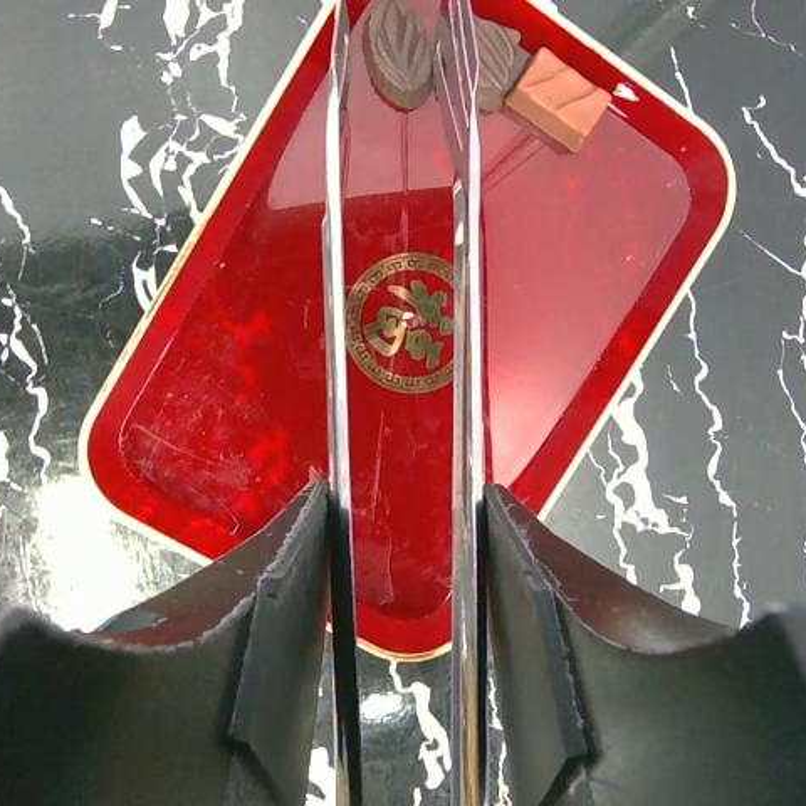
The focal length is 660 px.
I want to know how far the chocolate near (553, 99) is from the camera. Answer in cm. 24.1
Estimate the straight-line distance from the gripper tips to the dark red tray near (202, 440). Answer in cm. 13.7
can u tell if the chocolate near (553, 99) is left or right of gripper right
